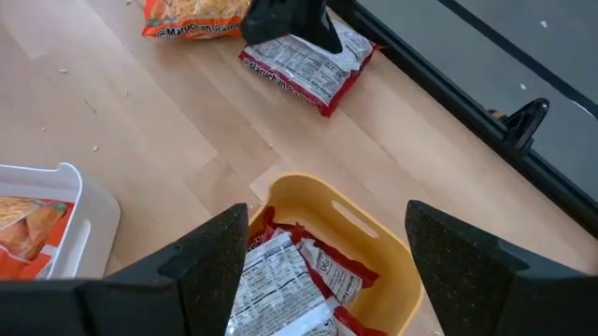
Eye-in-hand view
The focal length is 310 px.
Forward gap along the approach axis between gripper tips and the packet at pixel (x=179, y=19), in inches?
About 11.2 inches, forward only.
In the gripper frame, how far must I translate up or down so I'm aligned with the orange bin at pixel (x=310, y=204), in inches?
You'd move 3.1 inches down.
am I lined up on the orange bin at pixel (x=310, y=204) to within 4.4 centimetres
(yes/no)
no
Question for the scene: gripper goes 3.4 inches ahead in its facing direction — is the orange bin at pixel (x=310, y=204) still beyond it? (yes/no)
yes
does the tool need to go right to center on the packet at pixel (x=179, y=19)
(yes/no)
no
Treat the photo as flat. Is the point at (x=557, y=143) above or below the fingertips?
In the photo, the point at (x=557, y=143) is above the fingertips.
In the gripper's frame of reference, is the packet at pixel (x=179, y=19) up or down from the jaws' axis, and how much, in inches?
Go 3.6 inches up.
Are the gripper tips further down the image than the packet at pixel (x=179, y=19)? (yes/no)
Yes.
